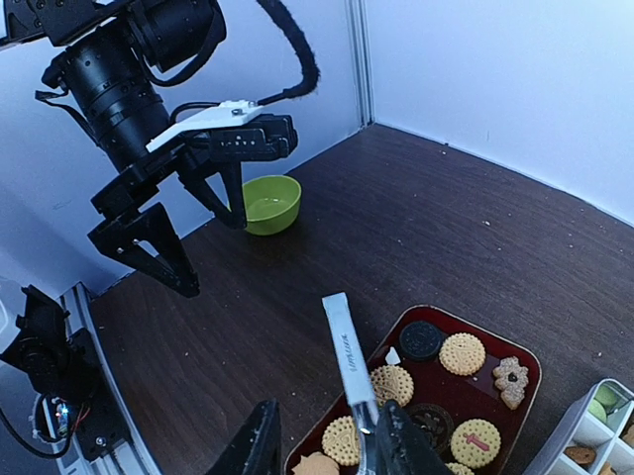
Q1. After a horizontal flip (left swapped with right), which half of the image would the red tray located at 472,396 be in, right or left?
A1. left

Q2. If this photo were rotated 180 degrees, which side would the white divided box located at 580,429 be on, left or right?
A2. left

